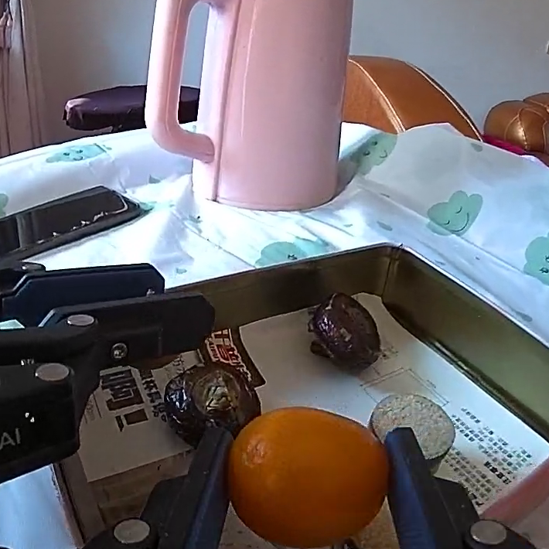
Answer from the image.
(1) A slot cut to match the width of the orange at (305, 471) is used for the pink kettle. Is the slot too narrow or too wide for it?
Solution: Too narrow.
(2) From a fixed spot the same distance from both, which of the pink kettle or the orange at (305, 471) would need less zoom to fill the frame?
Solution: The pink kettle.
